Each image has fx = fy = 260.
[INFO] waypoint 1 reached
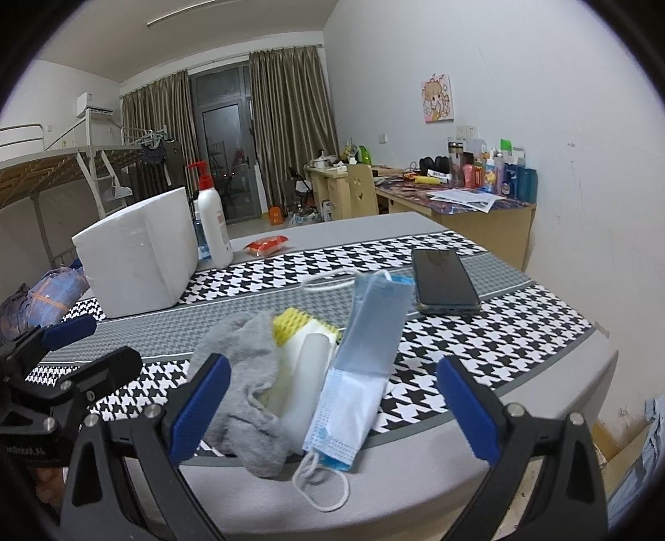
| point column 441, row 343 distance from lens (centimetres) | 22.8 |
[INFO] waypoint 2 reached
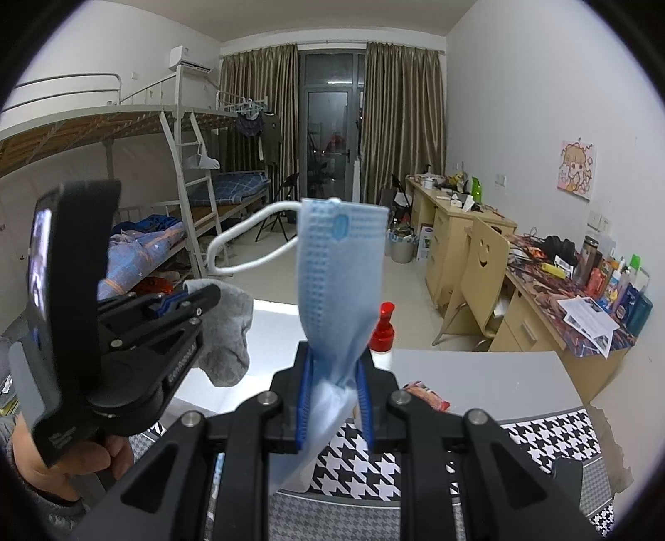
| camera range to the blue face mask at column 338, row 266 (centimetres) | 8.4 |
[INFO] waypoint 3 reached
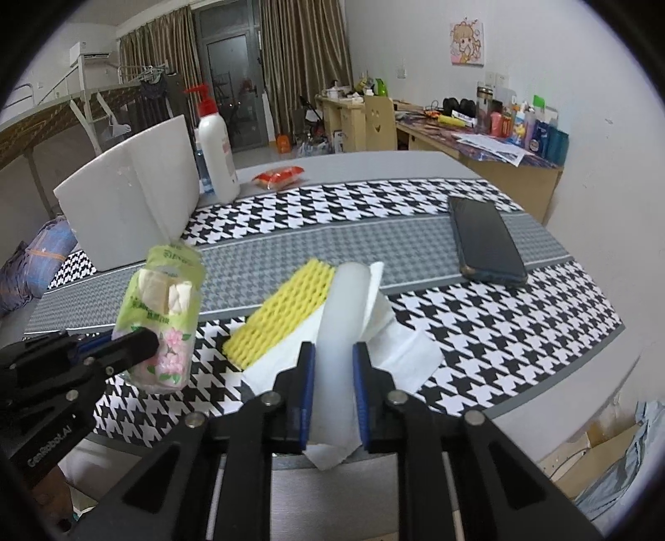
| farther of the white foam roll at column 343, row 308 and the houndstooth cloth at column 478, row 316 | houndstooth cloth |
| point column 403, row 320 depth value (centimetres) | 19.4 |
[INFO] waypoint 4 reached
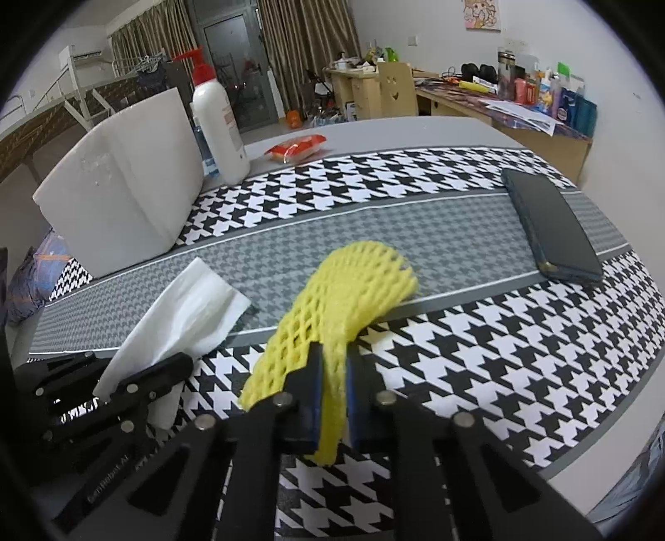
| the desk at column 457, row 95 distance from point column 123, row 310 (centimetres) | 96.1 |
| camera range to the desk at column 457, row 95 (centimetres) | 58.1 |
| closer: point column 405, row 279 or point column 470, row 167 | point column 405, row 279 |
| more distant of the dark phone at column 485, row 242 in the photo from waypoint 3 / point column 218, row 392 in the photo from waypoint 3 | dark phone at column 485, row 242 in the photo from waypoint 3 |
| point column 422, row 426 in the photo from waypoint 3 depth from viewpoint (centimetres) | 6.4 |
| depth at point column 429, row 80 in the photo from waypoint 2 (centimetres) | 251.6 |
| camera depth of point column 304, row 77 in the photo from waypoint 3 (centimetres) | 265.0 |
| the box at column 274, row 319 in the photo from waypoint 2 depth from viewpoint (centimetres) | 30.0 |
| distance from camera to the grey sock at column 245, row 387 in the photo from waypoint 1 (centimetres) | 14.6 |
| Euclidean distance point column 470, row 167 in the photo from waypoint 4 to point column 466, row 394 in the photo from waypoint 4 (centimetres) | 26.3 |
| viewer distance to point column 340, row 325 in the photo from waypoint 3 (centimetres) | 13.3 |
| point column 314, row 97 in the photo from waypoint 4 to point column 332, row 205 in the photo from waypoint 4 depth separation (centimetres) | 225.4 |
